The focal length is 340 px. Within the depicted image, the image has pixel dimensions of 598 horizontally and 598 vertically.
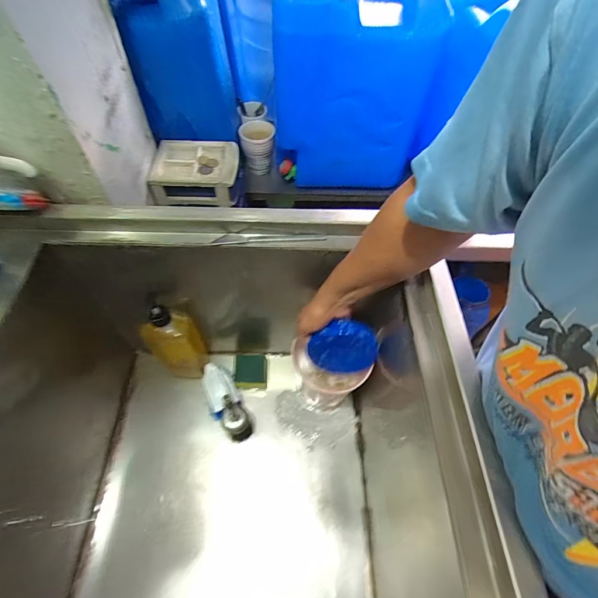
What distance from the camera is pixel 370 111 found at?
2.340 feet

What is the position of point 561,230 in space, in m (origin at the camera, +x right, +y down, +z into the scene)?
(0.141, -0.037, 0.184)

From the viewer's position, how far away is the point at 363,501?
0.670 meters

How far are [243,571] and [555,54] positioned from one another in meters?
0.793

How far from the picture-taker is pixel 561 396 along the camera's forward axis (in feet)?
0.765

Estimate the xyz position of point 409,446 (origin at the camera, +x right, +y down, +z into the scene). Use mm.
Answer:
(234, 313, 721)

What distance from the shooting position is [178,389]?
771mm

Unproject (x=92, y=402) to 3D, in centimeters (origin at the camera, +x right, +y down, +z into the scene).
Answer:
(-44.5, 22.4, 73.3)

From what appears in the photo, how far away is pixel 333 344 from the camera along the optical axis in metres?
0.571

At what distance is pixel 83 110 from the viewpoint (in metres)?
0.478

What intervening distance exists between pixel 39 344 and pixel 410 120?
0.906m

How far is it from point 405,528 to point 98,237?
74.3 centimetres

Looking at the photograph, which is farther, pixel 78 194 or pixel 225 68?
pixel 225 68

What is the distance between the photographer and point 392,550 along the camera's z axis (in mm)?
636

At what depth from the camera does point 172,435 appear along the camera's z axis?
0.727 metres

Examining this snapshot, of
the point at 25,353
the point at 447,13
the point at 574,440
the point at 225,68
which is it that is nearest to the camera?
the point at 574,440

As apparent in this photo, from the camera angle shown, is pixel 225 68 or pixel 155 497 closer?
pixel 155 497

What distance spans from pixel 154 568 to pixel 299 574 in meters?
0.260

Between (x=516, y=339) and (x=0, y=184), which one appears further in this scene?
(x=0, y=184)

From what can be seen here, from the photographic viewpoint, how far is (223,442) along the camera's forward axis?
0.731 metres

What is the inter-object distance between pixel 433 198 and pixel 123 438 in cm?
74.1

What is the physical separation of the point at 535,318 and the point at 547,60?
0.467 feet

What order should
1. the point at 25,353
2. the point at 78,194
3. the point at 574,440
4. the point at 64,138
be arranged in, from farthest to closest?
the point at 25,353, the point at 78,194, the point at 64,138, the point at 574,440
